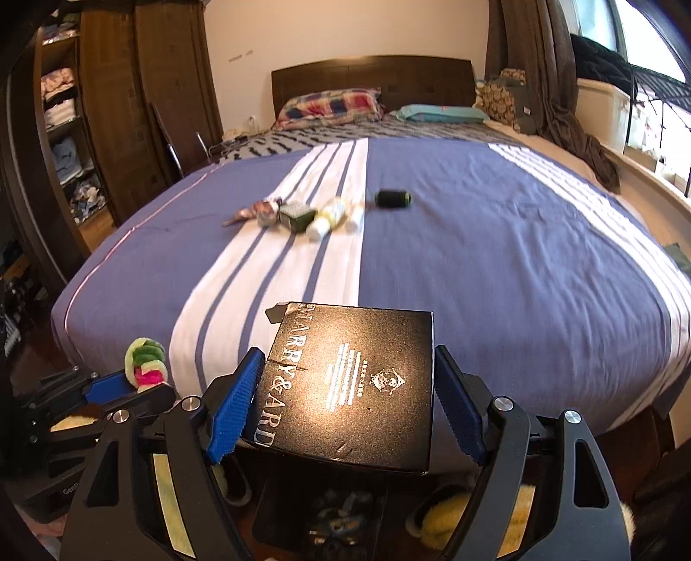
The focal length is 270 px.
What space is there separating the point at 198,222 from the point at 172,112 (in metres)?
1.546

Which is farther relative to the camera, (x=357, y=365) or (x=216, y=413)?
(x=357, y=365)

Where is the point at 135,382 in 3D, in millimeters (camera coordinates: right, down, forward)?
(-146, 69, 133)

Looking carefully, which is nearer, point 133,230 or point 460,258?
point 460,258

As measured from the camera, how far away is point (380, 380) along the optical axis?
94 millimetres

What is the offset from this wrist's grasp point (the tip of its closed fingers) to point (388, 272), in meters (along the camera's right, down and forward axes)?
(0.043, -0.048, 0.136)

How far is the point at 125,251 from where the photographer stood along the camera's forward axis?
0.433m

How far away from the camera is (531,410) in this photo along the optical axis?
0.554 feet

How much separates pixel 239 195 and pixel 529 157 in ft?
3.032

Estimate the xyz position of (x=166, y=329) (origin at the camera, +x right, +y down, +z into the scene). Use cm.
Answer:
(-20.5, 5.2, 25.3)

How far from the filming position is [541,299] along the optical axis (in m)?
0.210

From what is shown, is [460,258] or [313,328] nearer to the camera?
[313,328]

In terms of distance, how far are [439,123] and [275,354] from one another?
1.605m

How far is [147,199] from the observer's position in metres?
1.256

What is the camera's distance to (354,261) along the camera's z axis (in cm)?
28.7

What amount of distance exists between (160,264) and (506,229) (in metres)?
0.525

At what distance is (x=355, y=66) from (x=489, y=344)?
199.3 cm

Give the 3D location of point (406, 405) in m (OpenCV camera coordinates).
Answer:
(0.022, 0.043, 0.087)

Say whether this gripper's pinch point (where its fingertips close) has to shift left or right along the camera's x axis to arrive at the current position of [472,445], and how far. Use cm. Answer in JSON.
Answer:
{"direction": "right", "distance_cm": 3.7}

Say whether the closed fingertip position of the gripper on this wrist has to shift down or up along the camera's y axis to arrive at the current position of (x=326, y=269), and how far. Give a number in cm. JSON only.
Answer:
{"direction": "up", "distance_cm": 5.3}

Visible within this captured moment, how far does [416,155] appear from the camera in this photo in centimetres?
63.5

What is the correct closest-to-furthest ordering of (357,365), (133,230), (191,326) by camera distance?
(357,365)
(191,326)
(133,230)

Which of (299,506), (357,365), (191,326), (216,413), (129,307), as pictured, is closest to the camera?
(216,413)

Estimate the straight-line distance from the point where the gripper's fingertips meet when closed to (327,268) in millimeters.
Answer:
166

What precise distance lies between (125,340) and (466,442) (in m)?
0.376

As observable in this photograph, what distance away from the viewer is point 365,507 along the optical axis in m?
0.429

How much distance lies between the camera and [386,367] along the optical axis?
9.8 cm
